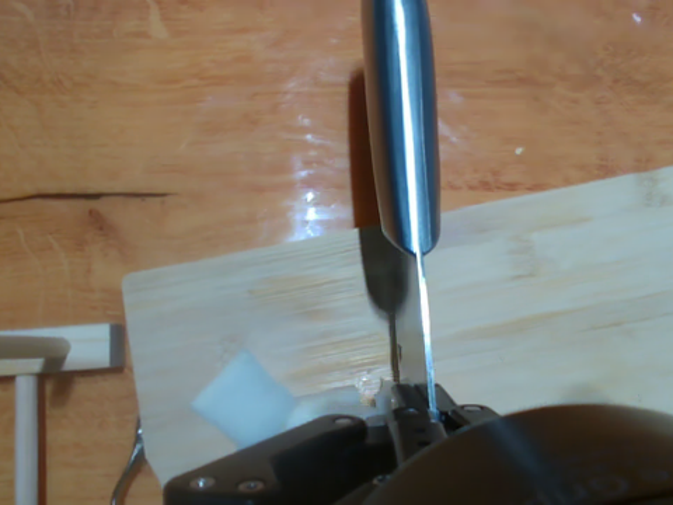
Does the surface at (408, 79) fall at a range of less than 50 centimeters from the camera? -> yes
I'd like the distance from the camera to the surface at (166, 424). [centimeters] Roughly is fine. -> Its depth is about 27 centimeters.
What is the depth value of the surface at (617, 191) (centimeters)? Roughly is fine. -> 29 centimeters.
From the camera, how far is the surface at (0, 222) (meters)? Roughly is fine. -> The camera is 0.30 meters from the surface at (0, 222).
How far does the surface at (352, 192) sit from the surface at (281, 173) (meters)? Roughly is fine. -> approx 0.04 meters
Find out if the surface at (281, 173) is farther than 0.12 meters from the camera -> yes
